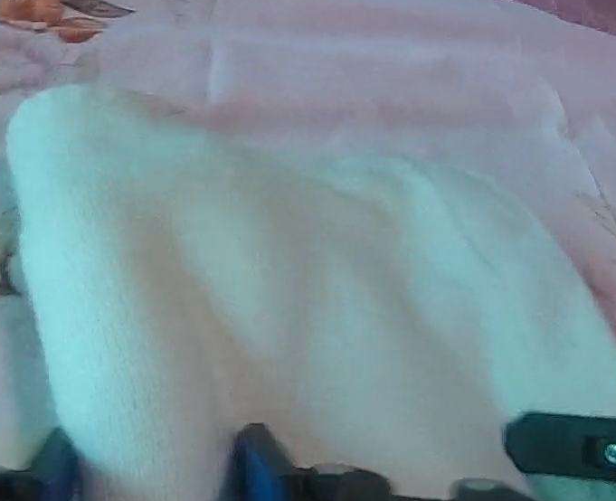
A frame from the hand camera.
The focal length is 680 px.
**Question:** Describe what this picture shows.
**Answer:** A pale, cream-coloured piece of soft fabric lies on a pinkish patterned sheet, with dark parts of a gripper in the foreground.

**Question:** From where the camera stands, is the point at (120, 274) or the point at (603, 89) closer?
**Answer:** point at (120, 274)

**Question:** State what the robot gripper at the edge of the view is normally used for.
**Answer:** It is normally used for grasping and holding objects.

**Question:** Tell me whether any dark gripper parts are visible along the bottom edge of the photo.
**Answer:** Yes, dark gripper parts are visible along the bottom edge.

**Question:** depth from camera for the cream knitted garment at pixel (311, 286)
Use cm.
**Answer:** 20.1

